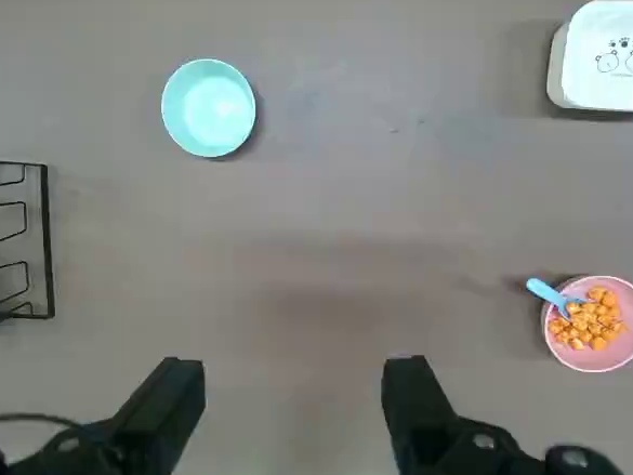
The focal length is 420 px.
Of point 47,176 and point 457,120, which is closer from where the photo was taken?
point 457,120

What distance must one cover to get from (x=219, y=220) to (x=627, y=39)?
547mm

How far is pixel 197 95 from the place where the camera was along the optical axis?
1.837 ft

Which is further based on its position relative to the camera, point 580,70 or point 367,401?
point 367,401

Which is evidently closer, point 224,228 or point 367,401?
point 224,228

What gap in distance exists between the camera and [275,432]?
25.63 inches

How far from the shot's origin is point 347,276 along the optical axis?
1.972ft

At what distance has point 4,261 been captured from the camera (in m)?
0.619

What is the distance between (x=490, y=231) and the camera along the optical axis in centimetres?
58.0

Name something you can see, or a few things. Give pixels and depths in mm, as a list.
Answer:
- blue spoon [548,295]: 514 mm
- green bowl [209,106]: 564 mm

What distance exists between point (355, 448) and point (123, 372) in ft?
1.233

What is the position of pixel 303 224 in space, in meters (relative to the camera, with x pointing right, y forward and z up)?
(-0.018, 0.590, 0.018)

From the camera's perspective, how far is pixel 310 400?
639mm

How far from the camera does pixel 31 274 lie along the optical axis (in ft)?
2.037

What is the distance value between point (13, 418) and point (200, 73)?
60.5 cm

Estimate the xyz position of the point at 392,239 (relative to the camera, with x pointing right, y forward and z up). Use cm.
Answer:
(10.7, 58.9, -0.3)

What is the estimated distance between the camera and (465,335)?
0.609 meters

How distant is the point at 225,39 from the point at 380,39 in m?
0.204
